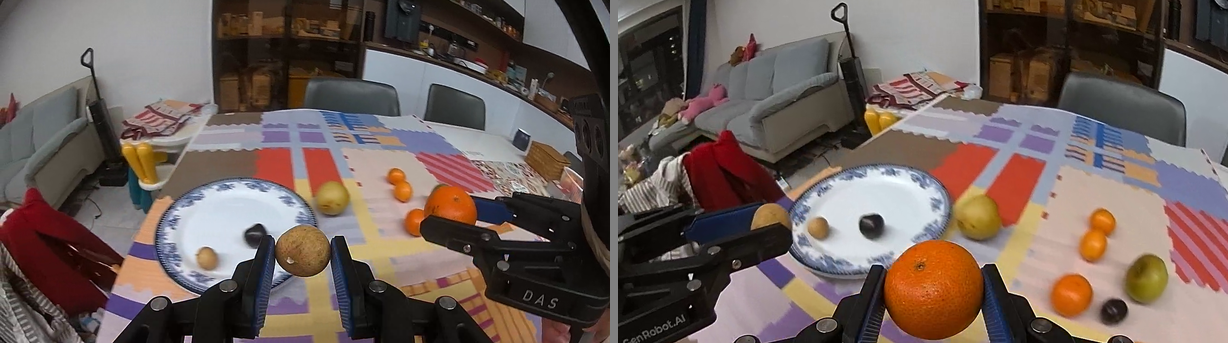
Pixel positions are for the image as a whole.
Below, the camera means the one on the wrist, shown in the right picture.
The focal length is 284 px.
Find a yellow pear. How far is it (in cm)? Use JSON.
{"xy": [977, 216], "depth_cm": 28.9}
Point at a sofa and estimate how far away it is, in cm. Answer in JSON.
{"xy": [778, 96], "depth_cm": 153.0}
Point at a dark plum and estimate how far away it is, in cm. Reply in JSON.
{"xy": [1113, 310], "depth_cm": 19.9}
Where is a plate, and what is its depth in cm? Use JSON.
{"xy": [902, 197], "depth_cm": 37.9}
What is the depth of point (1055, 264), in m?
0.28
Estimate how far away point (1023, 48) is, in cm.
119.1
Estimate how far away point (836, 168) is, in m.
0.45
